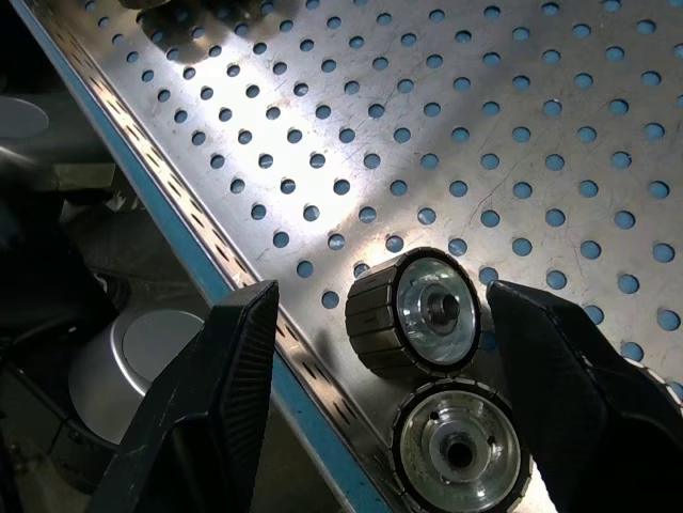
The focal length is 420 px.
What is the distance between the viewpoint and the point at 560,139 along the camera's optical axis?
0.156 meters

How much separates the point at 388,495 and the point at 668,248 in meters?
0.122

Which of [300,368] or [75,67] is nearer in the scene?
[300,368]

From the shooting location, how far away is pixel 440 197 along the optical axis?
15.7cm

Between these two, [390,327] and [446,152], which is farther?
[446,152]

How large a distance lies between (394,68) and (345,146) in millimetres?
41

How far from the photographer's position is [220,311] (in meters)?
0.083

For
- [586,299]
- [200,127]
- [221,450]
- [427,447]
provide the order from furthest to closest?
[200,127] > [586,299] > [427,447] > [221,450]

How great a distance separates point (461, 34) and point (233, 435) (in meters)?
0.178

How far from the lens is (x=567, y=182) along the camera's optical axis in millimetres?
151

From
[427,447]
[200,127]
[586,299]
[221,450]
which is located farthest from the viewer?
[200,127]

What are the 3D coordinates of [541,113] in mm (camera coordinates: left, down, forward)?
(-79, -56, 160)

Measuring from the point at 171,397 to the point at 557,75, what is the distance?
17.7 centimetres

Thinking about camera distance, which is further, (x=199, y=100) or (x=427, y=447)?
(x=199, y=100)

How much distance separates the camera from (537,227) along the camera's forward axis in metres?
0.148

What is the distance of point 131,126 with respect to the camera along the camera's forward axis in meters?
0.185

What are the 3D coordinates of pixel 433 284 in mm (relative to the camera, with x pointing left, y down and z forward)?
(-29, 8, 127)

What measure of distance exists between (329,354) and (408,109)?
0.102 metres

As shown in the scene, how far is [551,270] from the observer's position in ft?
0.469

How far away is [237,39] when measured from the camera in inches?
7.49

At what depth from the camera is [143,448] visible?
0.189ft

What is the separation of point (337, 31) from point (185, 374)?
169mm

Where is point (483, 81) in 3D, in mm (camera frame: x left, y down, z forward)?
(-59, -72, 167)
